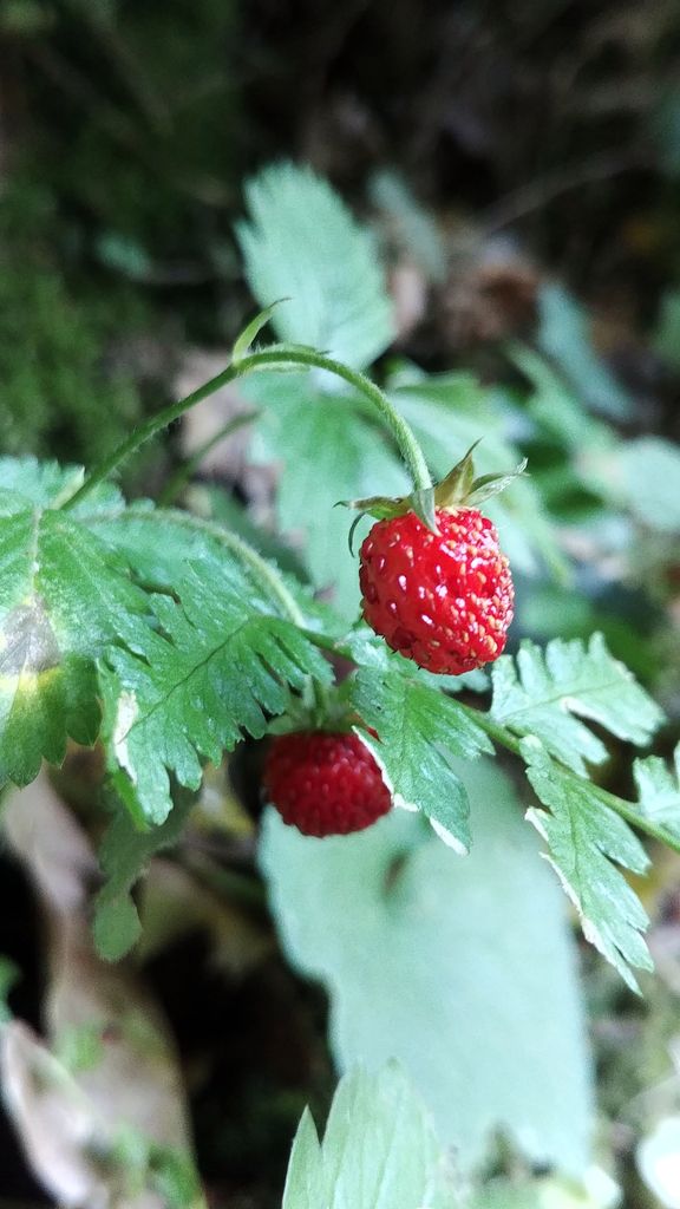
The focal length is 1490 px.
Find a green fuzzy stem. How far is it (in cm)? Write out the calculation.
Position in the image: (250, 366)
Endpoints: (91, 471), (388, 403)
Size in pixels = sqrt((388 - 91)^2 + (471 - 403)^2) = 305 px
True size ≈ 2.2 cm
Depth = focal length * true size / size in pixels = 1490 * 2.2 / 305 = 10.7 cm
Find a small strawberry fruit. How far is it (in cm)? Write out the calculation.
Position in the image: (437, 570)
Endpoints: (437, 484), (442, 672)
Size in pixels = sqrt((442 - 437)^2 + (672 - 484)^2) = 188 px
True size ≈ 1.3 cm
Depth = focal length * true size / size in pixels = 1490 * 1.3 / 188 = 10.3 cm
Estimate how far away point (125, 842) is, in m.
0.110
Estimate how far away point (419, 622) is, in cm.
9.9
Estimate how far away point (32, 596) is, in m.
0.105
